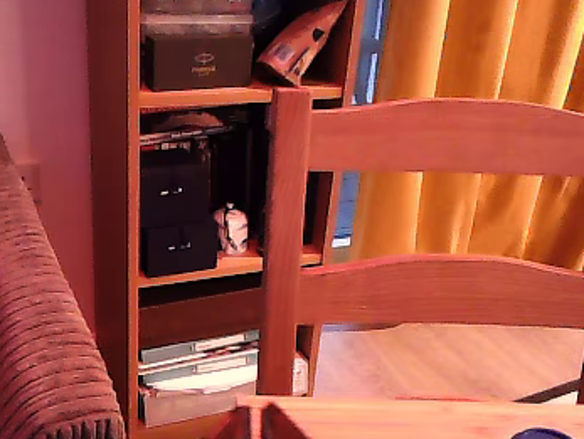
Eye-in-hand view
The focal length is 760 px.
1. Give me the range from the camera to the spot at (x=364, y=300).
around 64.4 centimeters
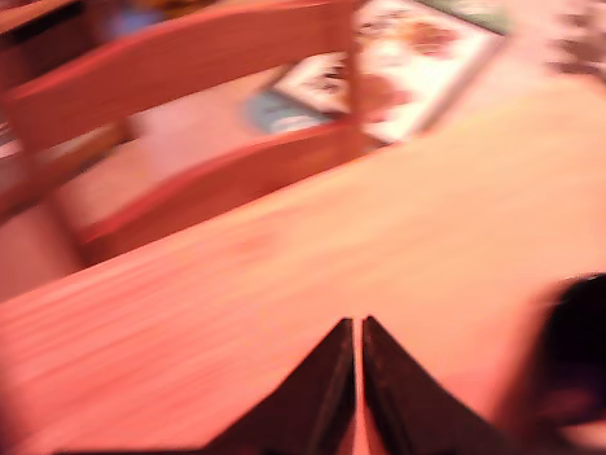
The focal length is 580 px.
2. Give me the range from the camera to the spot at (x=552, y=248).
around 35.3 centimeters
